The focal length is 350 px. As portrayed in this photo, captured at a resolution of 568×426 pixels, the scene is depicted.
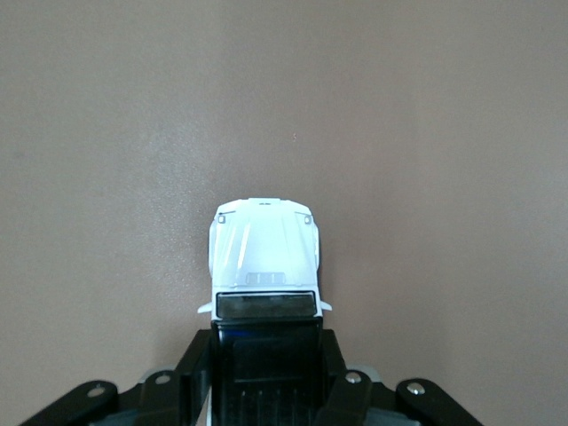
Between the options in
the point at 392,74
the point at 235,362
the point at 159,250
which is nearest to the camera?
the point at 235,362

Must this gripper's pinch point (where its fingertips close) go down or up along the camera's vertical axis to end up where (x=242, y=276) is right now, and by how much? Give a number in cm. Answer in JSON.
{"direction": "up", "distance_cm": 3.6}

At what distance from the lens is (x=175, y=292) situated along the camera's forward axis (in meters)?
0.172

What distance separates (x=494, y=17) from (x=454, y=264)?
149mm

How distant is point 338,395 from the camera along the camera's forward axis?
0.102 meters

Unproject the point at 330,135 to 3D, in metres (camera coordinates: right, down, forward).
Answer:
(0.024, -0.044, 0.187)

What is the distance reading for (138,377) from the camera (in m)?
0.167

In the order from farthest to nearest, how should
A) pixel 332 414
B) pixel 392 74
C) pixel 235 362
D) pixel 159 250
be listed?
1. pixel 392 74
2. pixel 159 250
3. pixel 235 362
4. pixel 332 414

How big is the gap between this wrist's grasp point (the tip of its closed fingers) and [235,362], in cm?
3.2

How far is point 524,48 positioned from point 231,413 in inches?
9.83

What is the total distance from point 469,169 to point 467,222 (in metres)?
0.030

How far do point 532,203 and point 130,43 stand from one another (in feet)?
0.785

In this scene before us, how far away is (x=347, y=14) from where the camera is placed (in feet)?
0.640

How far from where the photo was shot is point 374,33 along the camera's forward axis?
0.195m

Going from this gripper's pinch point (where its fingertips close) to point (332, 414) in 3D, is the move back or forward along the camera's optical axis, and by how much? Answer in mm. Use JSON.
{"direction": "back", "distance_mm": 75}

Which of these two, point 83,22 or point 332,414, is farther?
point 83,22

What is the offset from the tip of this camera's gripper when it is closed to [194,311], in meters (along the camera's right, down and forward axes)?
(-0.036, -0.015, 0.008)

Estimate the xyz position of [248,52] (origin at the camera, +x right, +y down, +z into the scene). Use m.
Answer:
(-0.021, -0.090, 0.188)

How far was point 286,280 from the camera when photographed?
0.494ft

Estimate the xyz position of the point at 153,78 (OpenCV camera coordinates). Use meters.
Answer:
(-0.071, -0.074, 0.182)

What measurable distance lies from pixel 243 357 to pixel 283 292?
3.0 cm

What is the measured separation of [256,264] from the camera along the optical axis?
0.151 metres

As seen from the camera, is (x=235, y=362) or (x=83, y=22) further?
(x=83, y=22)

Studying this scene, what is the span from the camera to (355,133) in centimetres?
18.8

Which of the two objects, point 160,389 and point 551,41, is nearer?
point 160,389

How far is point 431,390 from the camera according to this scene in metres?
0.106

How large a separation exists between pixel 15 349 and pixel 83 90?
5.22 inches
